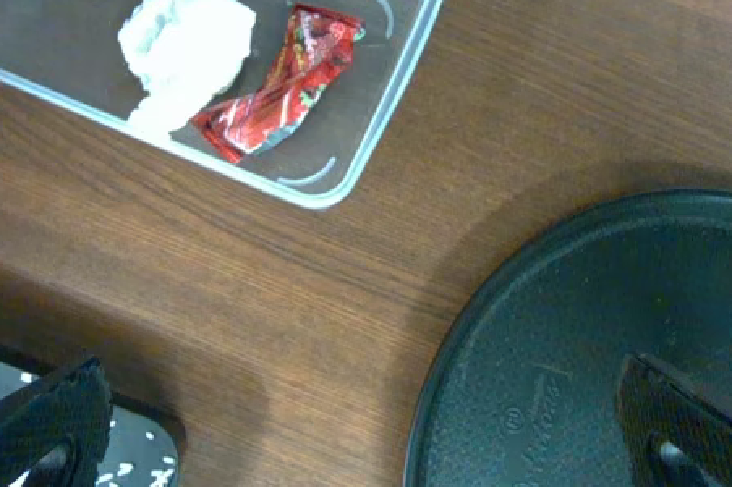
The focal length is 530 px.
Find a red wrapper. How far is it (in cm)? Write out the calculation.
Position in the image: (245, 123)
Opposite edges: (219, 151), (344, 15)
Apparent size = sqrt((344 - 219)**2 + (151 - 15)**2) = 185 px
Actual size ~ 11.1 cm
Depth = focal length * actual size / apparent size = 530 * 11.1 / 185 = 31.8 cm
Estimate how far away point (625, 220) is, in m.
0.326
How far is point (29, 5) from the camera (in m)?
0.338
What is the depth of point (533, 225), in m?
0.332
